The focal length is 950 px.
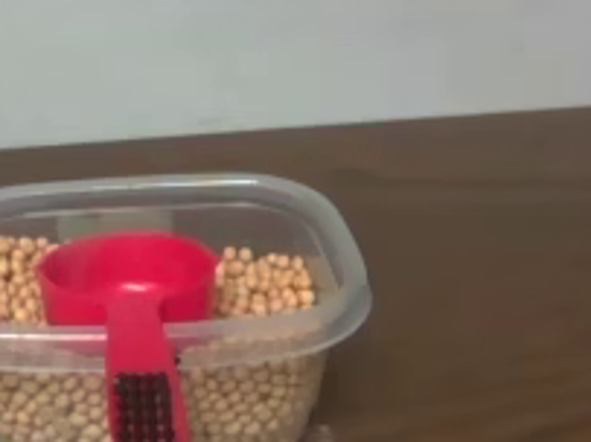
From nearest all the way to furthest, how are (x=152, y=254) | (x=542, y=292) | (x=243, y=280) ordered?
(x=152, y=254), (x=243, y=280), (x=542, y=292)

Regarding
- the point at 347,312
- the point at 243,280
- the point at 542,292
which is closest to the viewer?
the point at 347,312

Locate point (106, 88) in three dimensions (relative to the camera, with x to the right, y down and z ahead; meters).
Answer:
(-0.119, -0.084, 0.594)

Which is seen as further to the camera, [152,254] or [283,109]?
[283,109]

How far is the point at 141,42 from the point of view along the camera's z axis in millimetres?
587

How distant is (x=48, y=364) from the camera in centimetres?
28.8

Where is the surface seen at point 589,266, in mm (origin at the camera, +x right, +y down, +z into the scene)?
(134, 23, 498)

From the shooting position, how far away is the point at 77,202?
0.38 meters

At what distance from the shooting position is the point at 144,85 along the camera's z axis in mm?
600

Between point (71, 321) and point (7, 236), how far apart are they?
7.2 cm

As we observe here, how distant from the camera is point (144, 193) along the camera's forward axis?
389 millimetres

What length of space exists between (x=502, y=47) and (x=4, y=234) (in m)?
0.39

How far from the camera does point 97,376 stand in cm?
30.2

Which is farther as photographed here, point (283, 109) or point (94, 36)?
point (283, 109)

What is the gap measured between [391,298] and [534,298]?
6.3 cm

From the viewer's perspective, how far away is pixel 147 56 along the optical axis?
592 mm

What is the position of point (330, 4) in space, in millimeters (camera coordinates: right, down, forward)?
(17, -131, 609)

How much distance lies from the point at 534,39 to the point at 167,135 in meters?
0.23

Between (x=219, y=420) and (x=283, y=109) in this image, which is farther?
(x=283, y=109)

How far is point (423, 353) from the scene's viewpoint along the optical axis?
1.387ft

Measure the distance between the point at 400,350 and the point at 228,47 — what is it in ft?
0.84

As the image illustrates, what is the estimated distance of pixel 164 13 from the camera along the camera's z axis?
0.58 meters

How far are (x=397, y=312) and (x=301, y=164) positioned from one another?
0.17 metres
